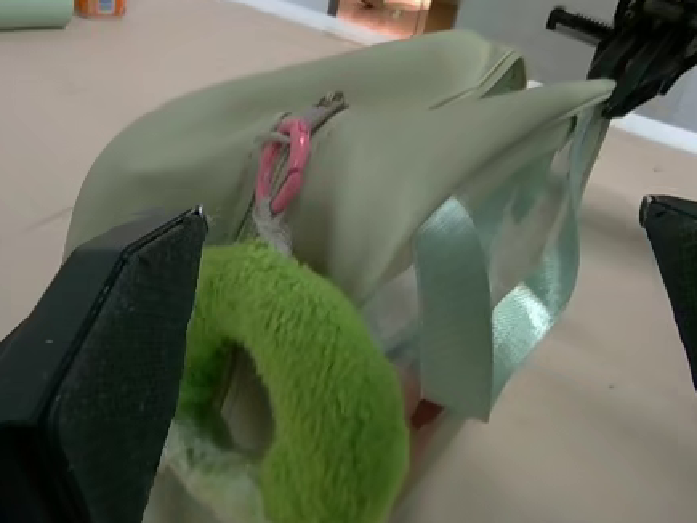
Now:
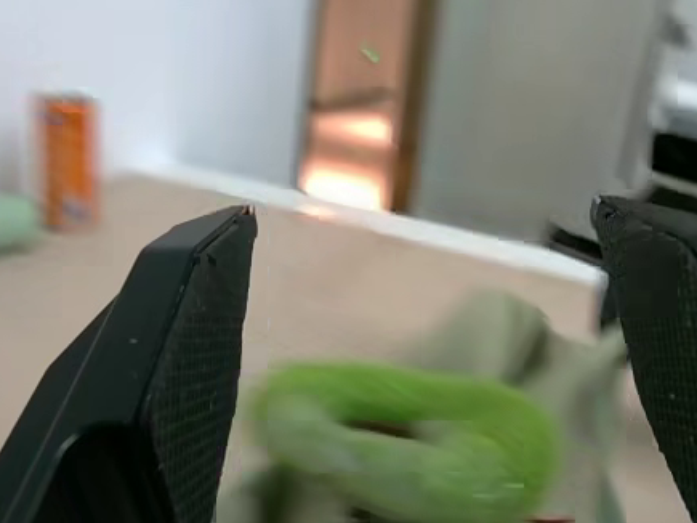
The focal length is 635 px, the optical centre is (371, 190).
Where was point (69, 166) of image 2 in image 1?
out of view
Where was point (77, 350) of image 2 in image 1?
on the gripper
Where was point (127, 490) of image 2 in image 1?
on the gripper
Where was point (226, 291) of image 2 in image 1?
on the gripper
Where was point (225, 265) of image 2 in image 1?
on the gripper
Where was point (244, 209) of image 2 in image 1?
on the gripper
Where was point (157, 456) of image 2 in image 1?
on the gripper
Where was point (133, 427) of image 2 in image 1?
on the gripper
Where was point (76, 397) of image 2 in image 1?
on the gripper
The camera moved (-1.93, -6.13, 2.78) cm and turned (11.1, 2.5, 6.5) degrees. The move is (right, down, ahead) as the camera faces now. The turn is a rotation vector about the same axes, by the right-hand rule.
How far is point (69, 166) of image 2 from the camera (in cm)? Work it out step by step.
Same point in image 1: out of view, so can't triangulate
Depth ≈ 65.0 cm
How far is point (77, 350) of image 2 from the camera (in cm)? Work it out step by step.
Same point in image 1: it moves with the camera, so can't triangulate
Depth ≈ 6.5 cm
